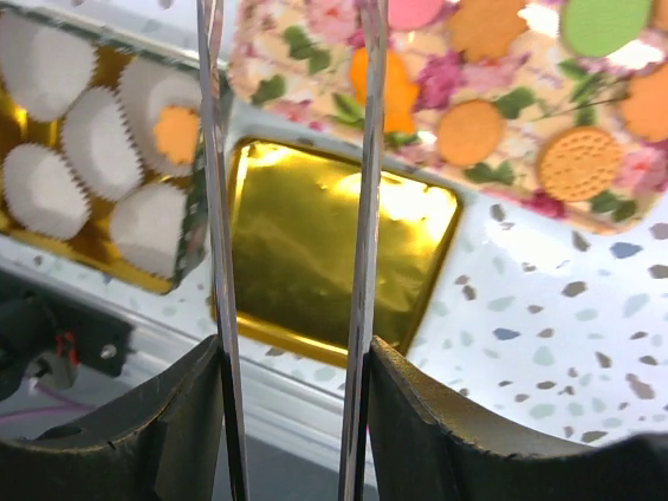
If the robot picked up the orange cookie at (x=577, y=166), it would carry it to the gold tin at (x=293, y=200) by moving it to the left in the frame.
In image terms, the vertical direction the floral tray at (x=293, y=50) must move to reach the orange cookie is down.
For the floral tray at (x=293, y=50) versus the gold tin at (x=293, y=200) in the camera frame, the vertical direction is up.
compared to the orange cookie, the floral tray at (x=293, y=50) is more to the left in this shot.
